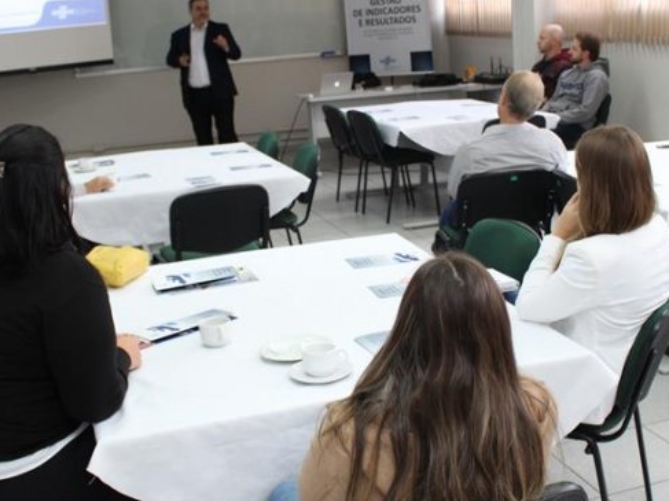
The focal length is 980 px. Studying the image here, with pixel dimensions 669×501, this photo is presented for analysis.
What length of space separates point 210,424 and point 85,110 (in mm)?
8488

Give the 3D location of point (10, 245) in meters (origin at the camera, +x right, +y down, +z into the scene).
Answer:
(-0.65, -0.01, 2.00)

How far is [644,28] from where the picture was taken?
7.38 m

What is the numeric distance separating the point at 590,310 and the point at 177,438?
1.26m

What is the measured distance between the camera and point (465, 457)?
150 centimetres

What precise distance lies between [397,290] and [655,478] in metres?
1.08

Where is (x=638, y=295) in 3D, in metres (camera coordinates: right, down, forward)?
(0.85, 0.13, 2.70)

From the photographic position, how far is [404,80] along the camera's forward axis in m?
10.8

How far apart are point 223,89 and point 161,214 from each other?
478 cm

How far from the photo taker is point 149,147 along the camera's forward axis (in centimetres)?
1026

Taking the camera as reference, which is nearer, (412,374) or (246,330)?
(412,374)

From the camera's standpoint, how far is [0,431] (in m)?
2.13

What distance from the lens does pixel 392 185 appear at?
701 cm

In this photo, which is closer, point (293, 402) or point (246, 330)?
point (293, 402)

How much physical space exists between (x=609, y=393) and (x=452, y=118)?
4560 millimetres

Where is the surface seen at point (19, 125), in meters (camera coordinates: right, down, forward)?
(-0.72, -0.29, 2.28)

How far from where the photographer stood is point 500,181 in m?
4.58

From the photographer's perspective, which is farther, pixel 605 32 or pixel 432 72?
pixel 432 72

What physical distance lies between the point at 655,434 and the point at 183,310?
1.75 m

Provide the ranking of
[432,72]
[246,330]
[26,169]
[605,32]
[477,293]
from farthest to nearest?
[432,72]
[605,32]
[246,330]
[26,169]
[477,293]

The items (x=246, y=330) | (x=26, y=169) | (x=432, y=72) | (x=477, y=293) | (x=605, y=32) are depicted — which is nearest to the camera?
(x=477, y=293)

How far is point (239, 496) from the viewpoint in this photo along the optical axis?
215 cm

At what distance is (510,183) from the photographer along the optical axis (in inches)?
181
